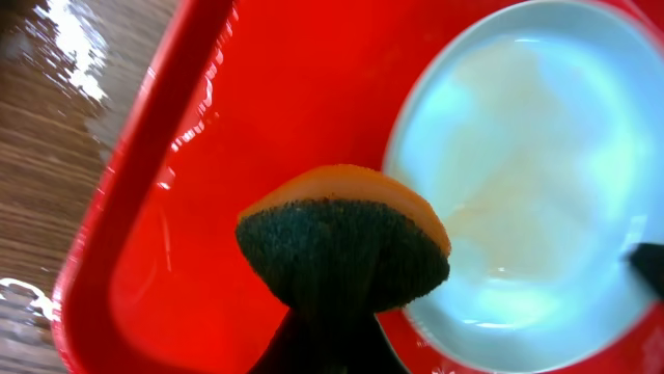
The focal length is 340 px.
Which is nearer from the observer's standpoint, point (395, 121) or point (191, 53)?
point (191, 53)

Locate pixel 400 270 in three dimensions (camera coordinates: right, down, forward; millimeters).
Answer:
(16, 19, 79)

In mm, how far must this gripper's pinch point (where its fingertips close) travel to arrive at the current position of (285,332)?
29

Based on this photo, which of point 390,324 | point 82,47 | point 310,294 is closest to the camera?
point 310,294

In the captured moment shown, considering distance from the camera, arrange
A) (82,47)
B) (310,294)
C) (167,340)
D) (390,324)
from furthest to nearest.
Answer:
(390,324) → (167,340) → (82,47) → (310,294)

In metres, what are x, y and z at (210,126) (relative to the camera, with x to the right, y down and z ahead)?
(-0.051, -0.026, 0.139)

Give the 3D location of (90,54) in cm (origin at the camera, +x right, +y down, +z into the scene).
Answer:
(-9.0, -5.0, 12.4)

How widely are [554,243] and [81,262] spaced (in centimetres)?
23.0

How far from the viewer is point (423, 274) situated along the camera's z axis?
0.081m

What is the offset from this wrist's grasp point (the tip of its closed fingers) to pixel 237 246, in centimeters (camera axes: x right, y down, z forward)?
(-4.2, -0.8, 5.4)

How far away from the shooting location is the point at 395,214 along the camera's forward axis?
0.079 meters

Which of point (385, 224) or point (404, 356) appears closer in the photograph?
point (385, 224)

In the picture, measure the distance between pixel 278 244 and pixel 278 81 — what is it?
91 mm

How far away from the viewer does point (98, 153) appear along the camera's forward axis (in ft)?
0.423

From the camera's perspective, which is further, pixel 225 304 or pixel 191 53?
pixel 225 304

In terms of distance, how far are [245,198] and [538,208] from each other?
0.519 ft

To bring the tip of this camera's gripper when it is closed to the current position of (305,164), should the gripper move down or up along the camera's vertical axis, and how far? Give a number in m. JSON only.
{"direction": "up", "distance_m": 0.044}

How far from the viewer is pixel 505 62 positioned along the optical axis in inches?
6.50

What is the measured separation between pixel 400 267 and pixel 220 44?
113mm

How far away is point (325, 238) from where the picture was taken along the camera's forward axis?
74 mm

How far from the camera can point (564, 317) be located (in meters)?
0.198

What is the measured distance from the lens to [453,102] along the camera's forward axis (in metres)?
0.164

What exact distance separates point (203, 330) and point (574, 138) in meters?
0.214

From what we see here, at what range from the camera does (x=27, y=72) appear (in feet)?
0.391

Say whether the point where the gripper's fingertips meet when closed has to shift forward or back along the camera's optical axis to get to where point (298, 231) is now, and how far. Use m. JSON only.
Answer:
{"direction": "back", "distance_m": 0.020}

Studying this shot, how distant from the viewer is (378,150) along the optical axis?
16.1cm

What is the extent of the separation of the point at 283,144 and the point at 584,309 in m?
0.202
